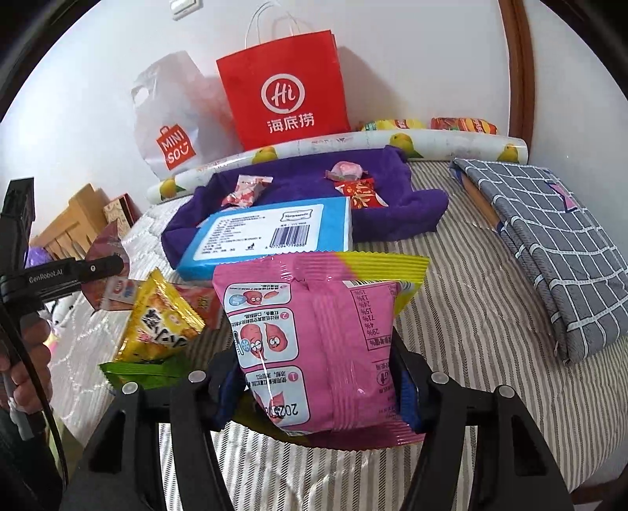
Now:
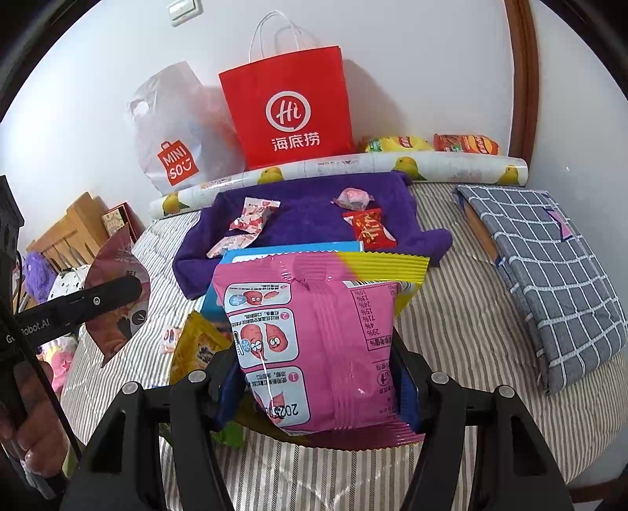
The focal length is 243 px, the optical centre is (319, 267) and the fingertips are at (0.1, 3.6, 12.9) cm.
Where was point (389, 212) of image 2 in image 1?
[383, 186]
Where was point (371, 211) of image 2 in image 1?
[363, 180]
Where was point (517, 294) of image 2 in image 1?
[523, 257]
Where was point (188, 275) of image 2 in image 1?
[175, 245]
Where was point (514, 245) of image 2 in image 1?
[516, 208]
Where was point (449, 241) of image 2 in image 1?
[445, 203]
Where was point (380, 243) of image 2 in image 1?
[372, 207]
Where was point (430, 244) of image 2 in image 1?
[425, 205]
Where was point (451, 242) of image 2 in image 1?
[447, 205]
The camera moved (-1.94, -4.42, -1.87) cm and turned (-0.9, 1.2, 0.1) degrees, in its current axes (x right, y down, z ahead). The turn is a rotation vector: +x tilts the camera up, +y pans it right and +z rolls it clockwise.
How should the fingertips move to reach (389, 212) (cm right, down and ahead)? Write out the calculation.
Match in image 1: (383, 186)
Lens distortion: too large to triangulate
Estimated depth ~ 34.2 cm
Right of the camera ~ 10.3 cm
Down from the camera ~ -8.0 cm
Offset = (right, down, depth) - fingertips = (10.3, -8.0, 34.2) - (0.1, 3.6, 12.9) = (10.2, -11.6, 21.3) cm
Is that point where the fingertips would close? no
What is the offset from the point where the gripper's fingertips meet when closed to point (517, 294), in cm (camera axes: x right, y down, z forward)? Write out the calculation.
Match in image 1: (523, 257)
Lens distortion: too large to triangulate
Estimated depth ~ 20.8 cm
Right of the camera ~ 22.8 cm
Down from the camera ~ 3.1 cm
Offset = (right, down, depth) - fingertips = (22.8, 3.1, 20.8) - (0.1, 3.6, 12.9) = (22.7, -0.5, 7.9) cm
Is that point where the fingertips would close? no
